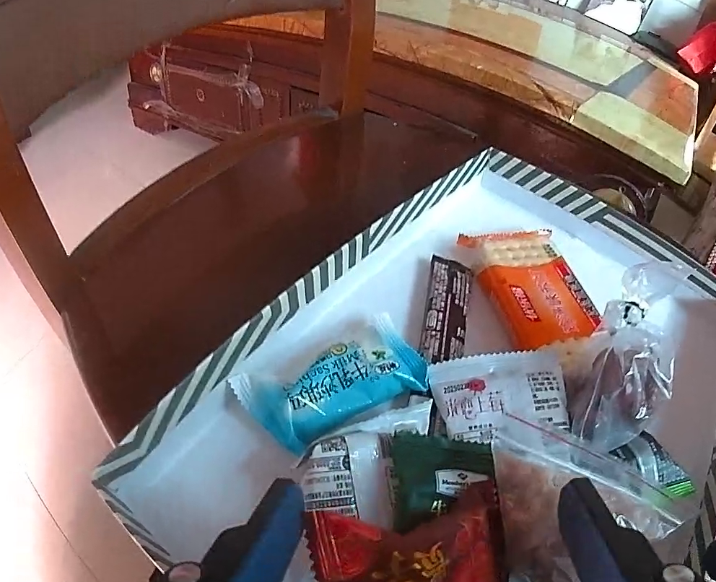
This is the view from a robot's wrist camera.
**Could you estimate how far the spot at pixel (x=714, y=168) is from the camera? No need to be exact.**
99cm

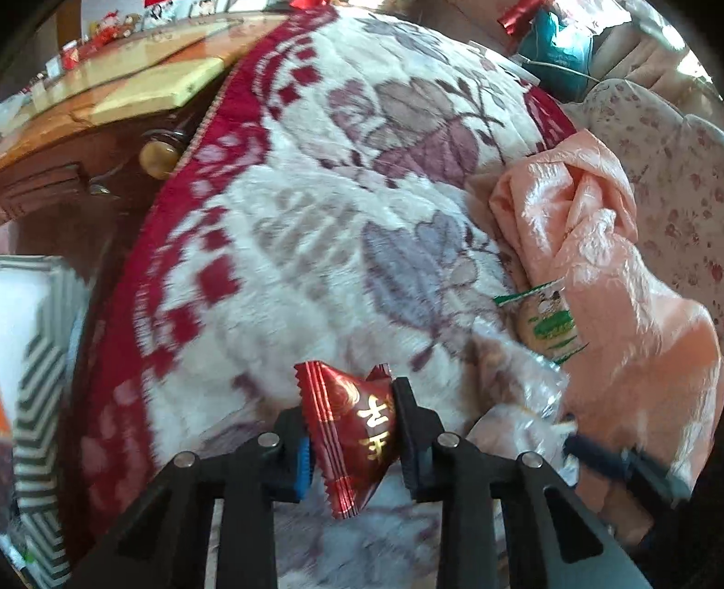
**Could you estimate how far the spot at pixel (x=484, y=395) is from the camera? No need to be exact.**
15cm

